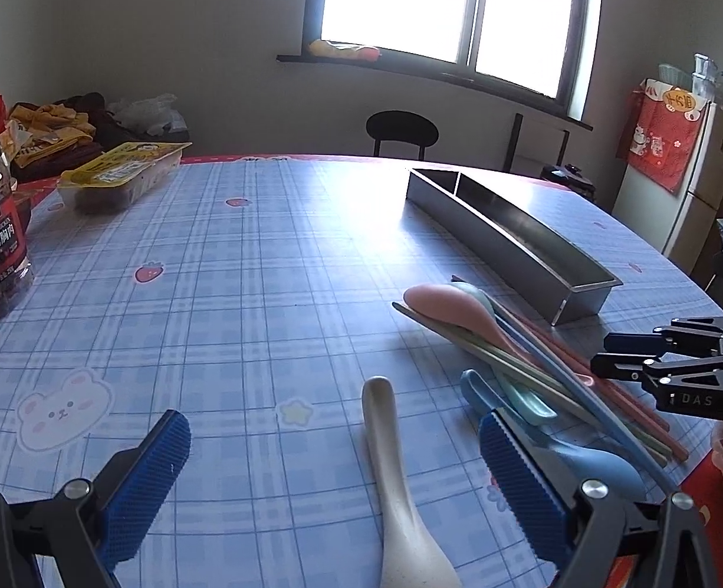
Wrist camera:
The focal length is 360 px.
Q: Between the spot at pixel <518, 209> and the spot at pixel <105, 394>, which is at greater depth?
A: The spot at pixel <518, 209>.
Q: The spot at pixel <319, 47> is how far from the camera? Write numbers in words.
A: One hundred six centimetres.
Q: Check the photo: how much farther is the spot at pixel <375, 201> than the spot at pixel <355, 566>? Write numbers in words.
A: Thirty-three centimetres.
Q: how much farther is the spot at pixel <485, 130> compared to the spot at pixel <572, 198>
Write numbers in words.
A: Seventy-three centimetres.
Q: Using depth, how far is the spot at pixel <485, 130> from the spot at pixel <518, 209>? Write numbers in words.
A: One hundred twenty-four centimetres.
